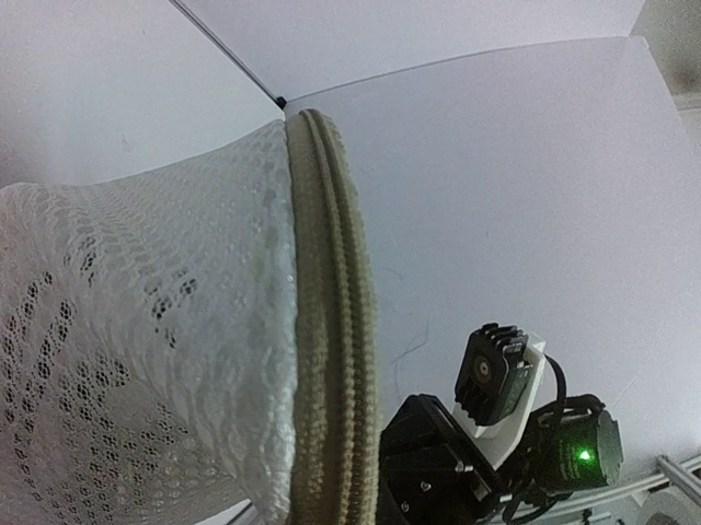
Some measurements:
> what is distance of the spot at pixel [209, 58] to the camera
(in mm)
about 520 millimeters
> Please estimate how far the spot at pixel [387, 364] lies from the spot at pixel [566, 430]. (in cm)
about 56.6 centimeters
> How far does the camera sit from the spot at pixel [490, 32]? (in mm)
about 682 millimeters
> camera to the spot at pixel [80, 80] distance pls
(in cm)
about 26.8 centimeters
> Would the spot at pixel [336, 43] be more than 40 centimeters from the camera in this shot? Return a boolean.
true
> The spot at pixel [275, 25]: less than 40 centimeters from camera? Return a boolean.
false
